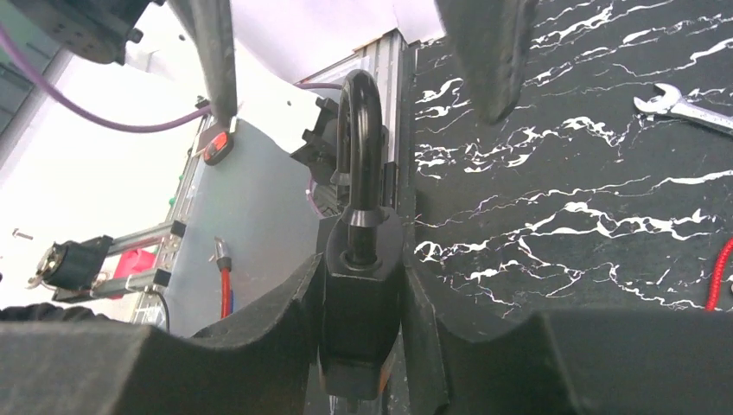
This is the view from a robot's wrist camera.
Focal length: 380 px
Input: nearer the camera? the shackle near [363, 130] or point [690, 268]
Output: shackle near [363, 130]
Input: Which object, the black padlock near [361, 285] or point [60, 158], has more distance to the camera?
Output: point [60, 158]
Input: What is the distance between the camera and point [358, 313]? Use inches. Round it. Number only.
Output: 4
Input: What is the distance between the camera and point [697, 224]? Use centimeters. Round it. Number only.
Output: 32
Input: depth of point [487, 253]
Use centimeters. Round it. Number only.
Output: 41
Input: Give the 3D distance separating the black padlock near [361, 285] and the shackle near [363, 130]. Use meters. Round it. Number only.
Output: 0.04
